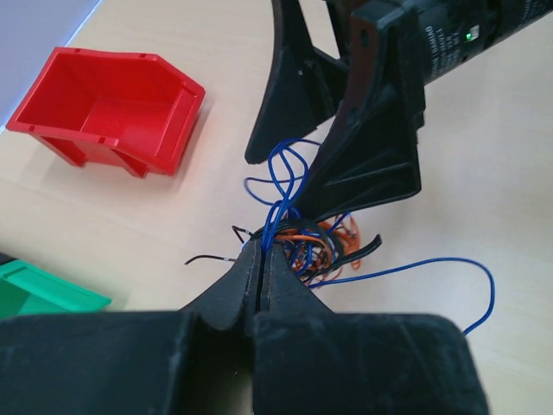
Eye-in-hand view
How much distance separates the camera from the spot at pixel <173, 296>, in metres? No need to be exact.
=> About 0.35 m.
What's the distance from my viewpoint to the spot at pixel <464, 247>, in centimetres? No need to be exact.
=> About 33 cm.
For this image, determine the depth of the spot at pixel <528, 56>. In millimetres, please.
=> About 399 mm.
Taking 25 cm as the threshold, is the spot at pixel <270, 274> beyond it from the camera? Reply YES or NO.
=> NO.
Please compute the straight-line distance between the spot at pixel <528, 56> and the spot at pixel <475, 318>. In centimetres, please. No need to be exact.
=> About 32 cm.
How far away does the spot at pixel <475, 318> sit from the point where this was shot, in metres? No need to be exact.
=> About 0.30 m.
